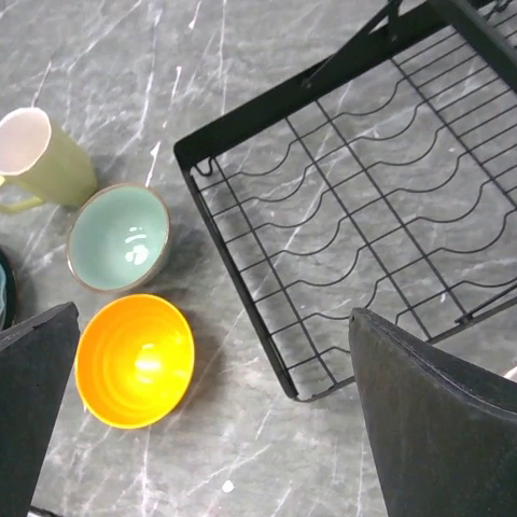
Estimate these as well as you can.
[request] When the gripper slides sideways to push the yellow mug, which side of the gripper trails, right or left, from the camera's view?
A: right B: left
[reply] A
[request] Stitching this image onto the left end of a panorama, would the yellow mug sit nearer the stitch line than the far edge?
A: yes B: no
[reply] B
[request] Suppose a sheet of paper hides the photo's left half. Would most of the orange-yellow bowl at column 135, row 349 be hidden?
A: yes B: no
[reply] A
